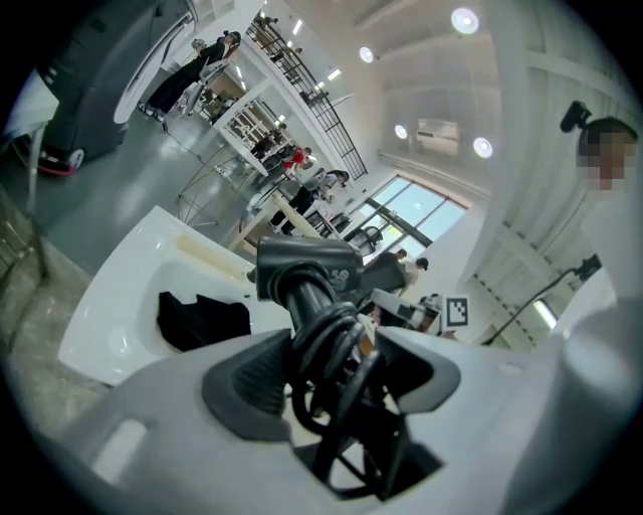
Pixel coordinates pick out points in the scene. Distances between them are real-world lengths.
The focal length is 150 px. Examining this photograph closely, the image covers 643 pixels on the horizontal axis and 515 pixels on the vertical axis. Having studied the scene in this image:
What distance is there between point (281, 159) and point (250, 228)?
2.759 m

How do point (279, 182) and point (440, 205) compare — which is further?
point (440, 205)

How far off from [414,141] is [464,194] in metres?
2.744

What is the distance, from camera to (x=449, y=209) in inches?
159.27

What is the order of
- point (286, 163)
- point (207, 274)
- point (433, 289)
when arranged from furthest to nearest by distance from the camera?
point (433, 289), point (286, 163), point (207, 274)

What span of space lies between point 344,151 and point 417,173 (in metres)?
3.102

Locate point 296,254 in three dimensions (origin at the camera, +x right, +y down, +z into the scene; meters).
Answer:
(-0.033, -0.001, 0.152)

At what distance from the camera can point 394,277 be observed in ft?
3.438

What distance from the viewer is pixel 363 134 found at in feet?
17.508

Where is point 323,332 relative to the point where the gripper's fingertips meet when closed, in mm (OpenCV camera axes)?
(-12, -2, -14)

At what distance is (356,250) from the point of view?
0.173 m

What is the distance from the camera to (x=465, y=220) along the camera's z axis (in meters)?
3.343

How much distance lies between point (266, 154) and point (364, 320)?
14.459 feet

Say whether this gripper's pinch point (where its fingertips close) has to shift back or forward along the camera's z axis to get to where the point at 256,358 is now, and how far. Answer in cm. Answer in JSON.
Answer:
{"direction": "back", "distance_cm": 4.0}

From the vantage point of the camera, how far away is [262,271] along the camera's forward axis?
144mm

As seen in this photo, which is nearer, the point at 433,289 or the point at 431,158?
the point at 433,289

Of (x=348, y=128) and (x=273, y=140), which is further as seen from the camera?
(x=348, y=128)

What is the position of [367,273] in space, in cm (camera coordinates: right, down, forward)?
(26.2, 11.7, 103.6)

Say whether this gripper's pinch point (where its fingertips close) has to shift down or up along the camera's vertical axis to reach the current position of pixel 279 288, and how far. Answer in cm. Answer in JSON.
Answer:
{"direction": "up", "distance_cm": 2.4}

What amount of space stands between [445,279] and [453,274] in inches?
9.67

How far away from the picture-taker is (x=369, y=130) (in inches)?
207.79

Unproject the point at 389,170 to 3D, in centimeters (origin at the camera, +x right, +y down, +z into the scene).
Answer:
(263.3, -379.6, 593.0)

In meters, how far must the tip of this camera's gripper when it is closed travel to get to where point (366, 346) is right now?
1.246

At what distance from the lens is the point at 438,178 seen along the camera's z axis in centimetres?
433.9

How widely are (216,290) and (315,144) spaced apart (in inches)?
252.32

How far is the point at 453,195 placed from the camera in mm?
3885

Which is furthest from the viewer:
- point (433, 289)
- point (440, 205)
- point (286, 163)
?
point (440, 205)
